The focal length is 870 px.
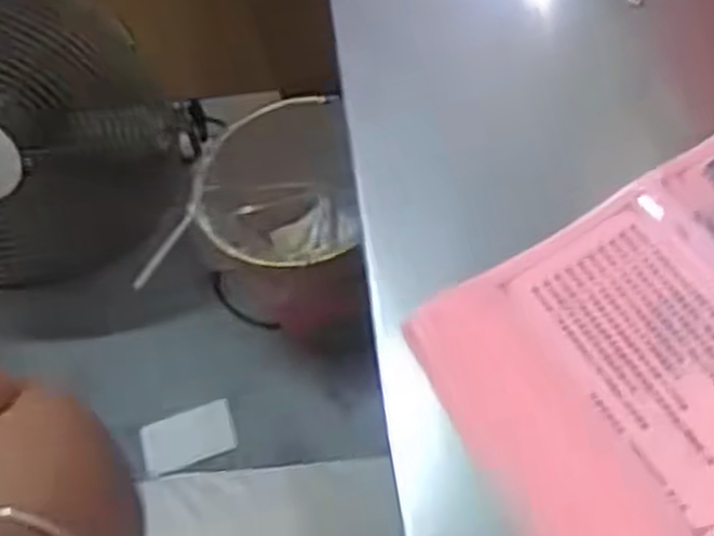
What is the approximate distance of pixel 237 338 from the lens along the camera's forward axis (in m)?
1.126

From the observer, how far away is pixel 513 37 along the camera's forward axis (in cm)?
65.6

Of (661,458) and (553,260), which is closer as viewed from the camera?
(661,458)

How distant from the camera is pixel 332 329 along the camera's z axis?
3.714ft

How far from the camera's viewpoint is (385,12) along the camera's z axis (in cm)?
63.8

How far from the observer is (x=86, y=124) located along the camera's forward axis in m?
1.020

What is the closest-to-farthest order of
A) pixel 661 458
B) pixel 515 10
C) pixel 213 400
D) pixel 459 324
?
1. pixel 661 458
2. pixel 459 324
3. pixel 515 10
4. pixel 213 400

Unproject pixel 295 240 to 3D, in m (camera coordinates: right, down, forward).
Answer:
(-0.072, -0.035, 1.099)

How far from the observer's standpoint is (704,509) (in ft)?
0.896

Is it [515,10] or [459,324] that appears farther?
[515,10]

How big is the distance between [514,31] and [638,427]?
43.4 cm

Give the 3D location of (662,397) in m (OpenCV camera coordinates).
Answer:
(0.107, 0.046, 0.294)

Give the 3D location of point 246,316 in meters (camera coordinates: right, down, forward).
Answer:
(-0.133, 0.059, 1.138)

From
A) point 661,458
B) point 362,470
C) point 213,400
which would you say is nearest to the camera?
point 661,458

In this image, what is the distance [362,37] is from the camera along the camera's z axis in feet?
2.149

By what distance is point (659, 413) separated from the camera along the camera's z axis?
292mm

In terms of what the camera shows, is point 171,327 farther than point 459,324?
Yes

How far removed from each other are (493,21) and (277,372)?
1.938ft

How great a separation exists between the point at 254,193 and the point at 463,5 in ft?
1.331

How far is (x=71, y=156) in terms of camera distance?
124.4 cm

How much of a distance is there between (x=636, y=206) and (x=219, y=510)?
11.48 inches

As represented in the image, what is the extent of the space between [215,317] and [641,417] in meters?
0.889

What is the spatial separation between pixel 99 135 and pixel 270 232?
0.219 metres
